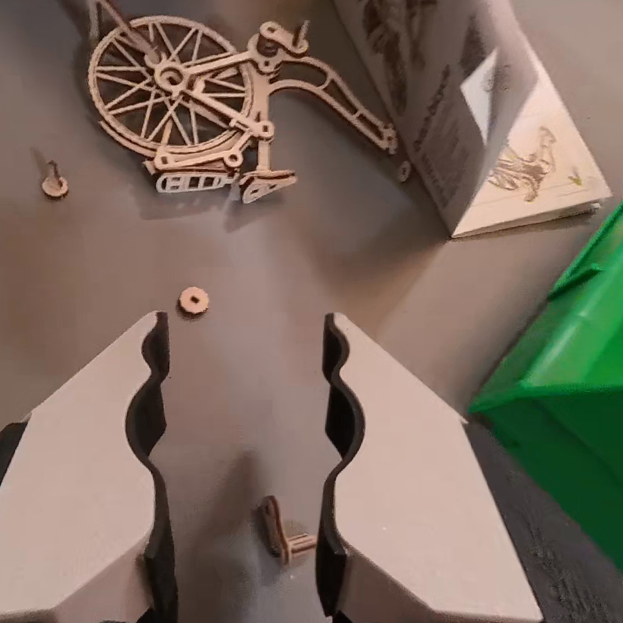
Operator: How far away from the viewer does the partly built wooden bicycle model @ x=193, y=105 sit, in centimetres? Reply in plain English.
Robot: Measured from the camera, the partly built wooden bicycle model @ x=193, y=105 is 21cm away.
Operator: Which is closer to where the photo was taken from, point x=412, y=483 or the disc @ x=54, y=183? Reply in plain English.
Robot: Weighing point x=412, y=483 against the disc @ x=54, y=183 for camera distance, the nearer is point x=412, y=483.
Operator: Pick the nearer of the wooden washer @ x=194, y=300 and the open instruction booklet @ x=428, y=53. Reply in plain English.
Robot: Measured from the camera, the closer of the wooden washer @ x=194, y=300 and the open instruction booklet @ x=428, y=53 is the wooden washer.
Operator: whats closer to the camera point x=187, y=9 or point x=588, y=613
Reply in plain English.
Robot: Comparing point x=187, y=9 and point x=588, y=613, the smaller distance from the camera belongs to point x=588, y=613.
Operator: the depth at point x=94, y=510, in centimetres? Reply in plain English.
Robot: Seen from the camera, point x=94, y=510 lies at a depth of 7cm.
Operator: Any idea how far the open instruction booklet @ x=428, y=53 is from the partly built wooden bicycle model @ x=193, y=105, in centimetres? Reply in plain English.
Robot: The direct distance between the open instruction booklet @ x=428, y=53 and the partly built wooden bicycle model @ x=193, y=105 works out to 9cm.
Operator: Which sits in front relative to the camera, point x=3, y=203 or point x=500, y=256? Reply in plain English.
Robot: Weighing point x=3, y=203 against point x=500, y=256 for camera distance, the nearer is point x=3, y=203.
